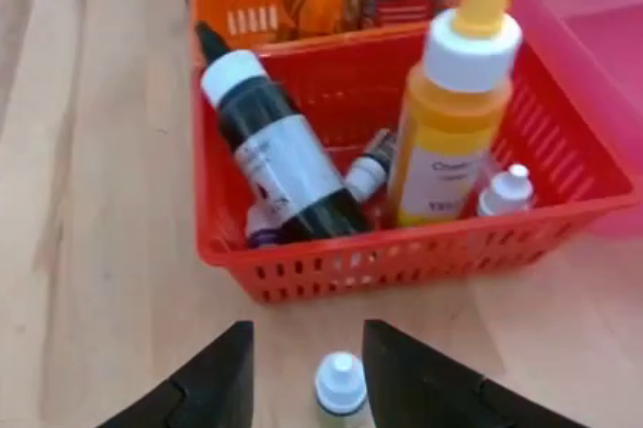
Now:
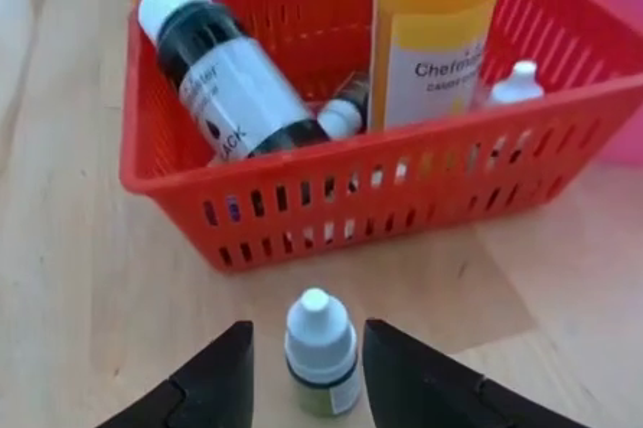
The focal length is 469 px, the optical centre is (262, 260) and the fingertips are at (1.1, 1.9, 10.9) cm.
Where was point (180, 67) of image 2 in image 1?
[238, 136]
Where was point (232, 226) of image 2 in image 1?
[276, 279]
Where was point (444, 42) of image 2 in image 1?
[456, 149]
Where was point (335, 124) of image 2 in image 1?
[362, 178]
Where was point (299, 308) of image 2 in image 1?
[329, 366]
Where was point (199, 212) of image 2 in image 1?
[252, 272]
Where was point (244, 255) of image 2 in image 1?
[281, 295]
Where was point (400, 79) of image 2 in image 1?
[418, 171]
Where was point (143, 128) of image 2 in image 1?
[209, 196]
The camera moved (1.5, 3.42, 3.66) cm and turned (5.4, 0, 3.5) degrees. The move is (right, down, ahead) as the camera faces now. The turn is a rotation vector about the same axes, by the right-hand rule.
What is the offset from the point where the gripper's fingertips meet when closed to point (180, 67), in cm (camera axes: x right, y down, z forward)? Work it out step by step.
In image 1: (238, 136)
Lens distortion: small
With the camera's turn undone = (238, 136) rotated by (-5.4, 0, -3.5) degrees = (232, 184)
Disparity in y = 184 − 67 = 117 px
Pixels from centre = 184 − 260 = -76 px
Depth = (focal length × move down − pixels from centre × move ahead) / disparity = (469 × 3.42 − (-76) × 3.66) / 117 = (1603.98 − (-278.16)) / 117 = 1882.14 / 117 = 16.1 cm
Right of the camera = (x − centre x) × depth / focal length = (180 − 262) × 16.1 / 469 = -2.8 cm
Down from the camera = (y − centre y) × depth / focal length = (67 − 260) × 16.1 / 469 = -6.6 cm
Offset = (right, down, depth) − fingertips = (-2.8, -6.6, 16.1) − (1.1, 1.9, 10.9) = (-3.9, -8.5, 5.2) cm
Would closing now pinch that exact spot? no
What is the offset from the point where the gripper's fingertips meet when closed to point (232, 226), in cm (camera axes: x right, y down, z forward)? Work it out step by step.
In image 1: (276, 279)
Lens distortion: small
With the camera's turn undone = (276, 279) rotated by (-5.4, 0, -3.5) degrees = (279, 323)
Disparity in y = 323 − 226 = 97 px
Pixels from centre = 323 − 260 = 63 px
Depth = (focal length × move down − pixels from centre × move ahead) / disparity = (469 × 3.42 − 63 × 3.66) / 97 = (1603.98 − 230.58) / 97 = 1373.4 / 97 = 14.2 cm
Right of the camera = (x − centre x) × depth / focal length = (232 − 262) × 14.2 / 469 = -0.9 cm
Down from the camera = (y − centre y) × depth / focal length = (226 − 260) × 14.2 / 469 = -1.0 cm
Offset = (right, down, depth) − fingertips = (-0.9, -1.0, 14.2) − (1.1, 1.9, 10.9) = (-2.0, -2.9, 3.3) cm
Would closing now pinch that exact spot? no
